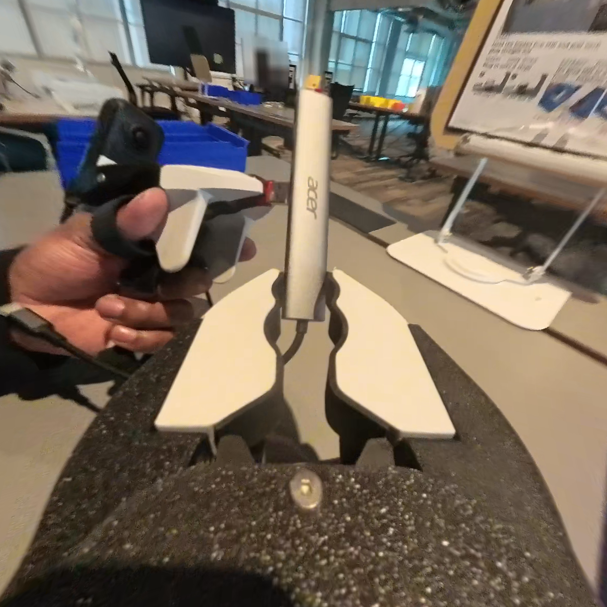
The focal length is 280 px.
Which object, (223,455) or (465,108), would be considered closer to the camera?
(223,455)

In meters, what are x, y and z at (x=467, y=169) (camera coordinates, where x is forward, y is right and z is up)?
(1.431, 0.861, 0.703)

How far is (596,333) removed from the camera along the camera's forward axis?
0.338 m

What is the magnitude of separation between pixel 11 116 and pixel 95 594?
1890 mm

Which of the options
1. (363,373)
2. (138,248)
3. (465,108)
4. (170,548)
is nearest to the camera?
(170,548)

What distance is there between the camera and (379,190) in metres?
3.383

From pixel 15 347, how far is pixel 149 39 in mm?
6272

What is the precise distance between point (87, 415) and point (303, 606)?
0.228 m

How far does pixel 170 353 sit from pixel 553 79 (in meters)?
0.509

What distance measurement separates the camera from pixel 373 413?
66 mm

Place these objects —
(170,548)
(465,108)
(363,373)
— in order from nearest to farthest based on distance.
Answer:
(170,548) → (363,373) → (465,108)

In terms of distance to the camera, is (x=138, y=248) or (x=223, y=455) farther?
(x=138, y=248)

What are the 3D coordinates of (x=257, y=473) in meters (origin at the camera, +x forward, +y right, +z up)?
(0.052, -0.008, -0.030)

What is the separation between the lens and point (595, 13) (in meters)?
0.294

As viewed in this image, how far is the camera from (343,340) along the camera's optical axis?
0.087m

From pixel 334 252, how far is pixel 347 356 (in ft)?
1.184

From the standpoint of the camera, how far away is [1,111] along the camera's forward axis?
122.5 cm

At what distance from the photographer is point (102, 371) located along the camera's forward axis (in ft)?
0.764

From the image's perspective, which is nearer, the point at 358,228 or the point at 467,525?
the point at 467,525

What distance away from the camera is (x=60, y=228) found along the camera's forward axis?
0.168m

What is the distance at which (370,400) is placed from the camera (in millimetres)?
69

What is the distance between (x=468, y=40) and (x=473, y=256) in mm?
307

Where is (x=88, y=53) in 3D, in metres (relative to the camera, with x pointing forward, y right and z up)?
(4.619, -3.622, 4.249)
